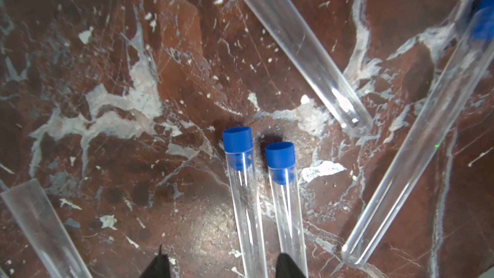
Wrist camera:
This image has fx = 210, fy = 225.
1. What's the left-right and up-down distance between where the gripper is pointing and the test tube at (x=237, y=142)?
Move 0.8 cm to the right and 4.4 cm up.
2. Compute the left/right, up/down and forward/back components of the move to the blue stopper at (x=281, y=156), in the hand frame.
Looks like 3.1 cm to the right, 3.6 cm up and 3.2 cm forward.
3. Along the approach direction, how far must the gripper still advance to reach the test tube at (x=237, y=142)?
3.2 cm or so.
